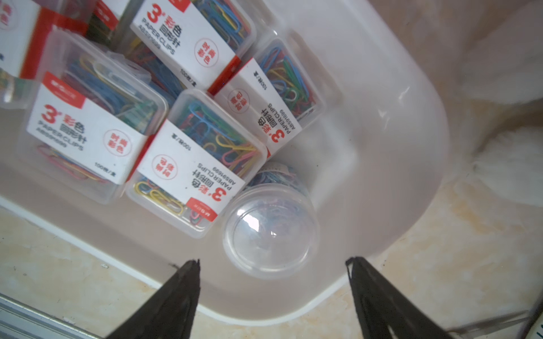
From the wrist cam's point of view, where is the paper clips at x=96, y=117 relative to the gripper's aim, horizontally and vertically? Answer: 8.8 centimetres to the left; 6.6 centimetres up
